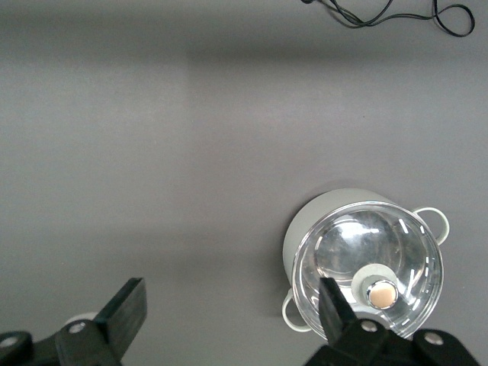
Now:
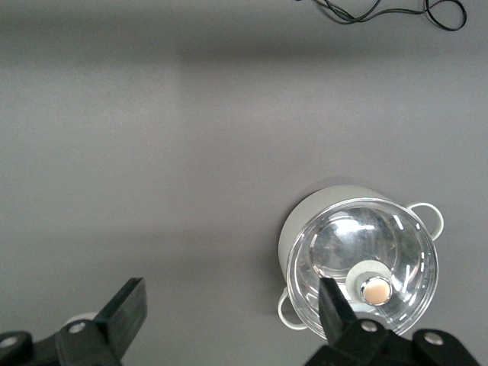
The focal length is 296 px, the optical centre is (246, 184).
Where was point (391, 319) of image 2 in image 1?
[394, 323]
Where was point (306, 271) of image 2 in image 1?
[309, 272]
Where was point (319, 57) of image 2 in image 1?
[327, 60]
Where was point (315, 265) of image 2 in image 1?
[319, 268]
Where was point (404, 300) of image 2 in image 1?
[408, 304]
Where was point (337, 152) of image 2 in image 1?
[343, 155]
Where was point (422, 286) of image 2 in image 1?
[426, 291]
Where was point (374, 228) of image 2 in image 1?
[379, 231]
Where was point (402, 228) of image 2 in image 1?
[407, 232]
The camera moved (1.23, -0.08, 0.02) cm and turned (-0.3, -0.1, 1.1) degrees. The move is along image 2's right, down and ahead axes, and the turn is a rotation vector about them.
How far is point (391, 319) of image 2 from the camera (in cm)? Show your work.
Match in image 1: (394, 323)
Lens distortion: small
Corrected for the turn = (394, 323) rotated by (0.3, 0.1, -1.1) degrees = (397, 318)
Parallax in x = 397 - 391 = 6 px, too small to triangulate
Depth by eye ~ 48.6 cm
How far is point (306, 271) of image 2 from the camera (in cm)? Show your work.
Match in image 1: (309, 272)
Lens distortion: small
Corrected for the turn = (309, 272) rotated by (0.3, 0.1, -1.1) degrees = (311, 269)
Parallax in x = 311 - 306 = 5 px, too small to triangulate
Depth by eye ~ 54.3 cm
